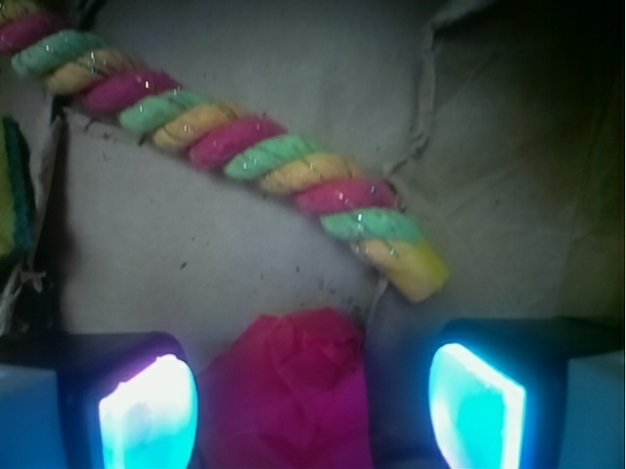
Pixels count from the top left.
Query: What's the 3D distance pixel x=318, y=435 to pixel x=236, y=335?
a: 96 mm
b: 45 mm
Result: b: 45 mm
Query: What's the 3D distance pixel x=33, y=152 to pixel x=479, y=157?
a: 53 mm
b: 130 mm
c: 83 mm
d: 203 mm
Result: b: 130 mm
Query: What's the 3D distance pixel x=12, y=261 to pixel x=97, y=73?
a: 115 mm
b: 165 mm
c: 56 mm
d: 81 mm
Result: c: 56 mm
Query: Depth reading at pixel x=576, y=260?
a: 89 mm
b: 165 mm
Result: a: 89 mm
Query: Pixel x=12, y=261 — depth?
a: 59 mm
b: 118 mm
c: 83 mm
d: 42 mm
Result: c: 83 mm
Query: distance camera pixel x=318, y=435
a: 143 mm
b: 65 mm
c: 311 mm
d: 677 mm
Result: b: 65 mm
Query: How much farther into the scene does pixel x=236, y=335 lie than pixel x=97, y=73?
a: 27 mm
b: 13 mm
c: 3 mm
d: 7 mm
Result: a: 27 mm
